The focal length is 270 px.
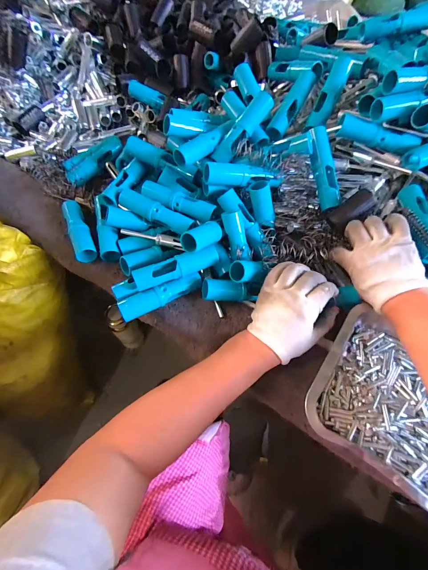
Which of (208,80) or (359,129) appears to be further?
(208,80)

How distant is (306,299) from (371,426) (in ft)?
0.55

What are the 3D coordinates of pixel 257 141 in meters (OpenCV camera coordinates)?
(0.070, -0.229, 0.427)

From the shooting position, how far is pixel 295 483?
758 mm

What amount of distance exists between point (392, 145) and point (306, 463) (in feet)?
2.66

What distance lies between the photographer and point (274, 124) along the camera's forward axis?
0.43 m

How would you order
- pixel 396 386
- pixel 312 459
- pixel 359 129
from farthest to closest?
pixel 312 459 → pixel 359 129 → pixel 396 386

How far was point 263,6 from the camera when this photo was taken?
775 mm

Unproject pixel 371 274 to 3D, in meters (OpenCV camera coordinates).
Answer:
(0.197, -0.013, 0.335)

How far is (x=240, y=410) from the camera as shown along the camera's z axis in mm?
869

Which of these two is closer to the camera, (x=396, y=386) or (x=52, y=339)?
(x=396, y=386)

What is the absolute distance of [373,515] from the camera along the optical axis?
73.6cm

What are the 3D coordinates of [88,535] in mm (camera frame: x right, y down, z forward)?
(-99, 198, 211)

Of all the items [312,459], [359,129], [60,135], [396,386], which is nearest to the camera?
[396,386]

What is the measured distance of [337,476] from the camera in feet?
2.50

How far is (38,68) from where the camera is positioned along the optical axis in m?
0.64

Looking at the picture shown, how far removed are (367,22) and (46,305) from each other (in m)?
0.79

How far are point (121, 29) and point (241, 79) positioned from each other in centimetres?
40.1

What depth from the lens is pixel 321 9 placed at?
1.36 m

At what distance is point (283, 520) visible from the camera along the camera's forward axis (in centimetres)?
72.5

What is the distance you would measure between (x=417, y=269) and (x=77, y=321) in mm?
829

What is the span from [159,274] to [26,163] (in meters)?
0.40

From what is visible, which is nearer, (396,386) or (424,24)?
(396,386)
